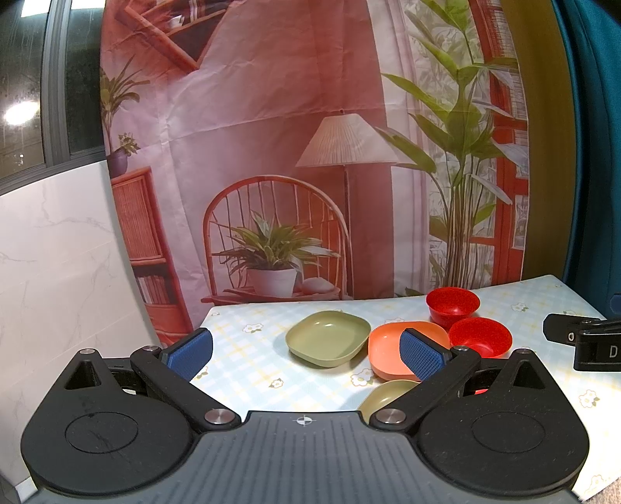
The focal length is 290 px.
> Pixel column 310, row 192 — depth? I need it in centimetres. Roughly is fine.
63 centimetres.
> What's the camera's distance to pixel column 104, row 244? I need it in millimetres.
792 millimetres.
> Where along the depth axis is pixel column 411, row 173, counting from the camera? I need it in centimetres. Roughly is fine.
58 centimetres.
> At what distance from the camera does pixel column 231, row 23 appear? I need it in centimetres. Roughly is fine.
48 centimetres.
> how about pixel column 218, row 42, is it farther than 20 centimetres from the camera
Yes.
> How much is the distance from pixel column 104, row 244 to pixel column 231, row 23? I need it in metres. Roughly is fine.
0.78 metres.
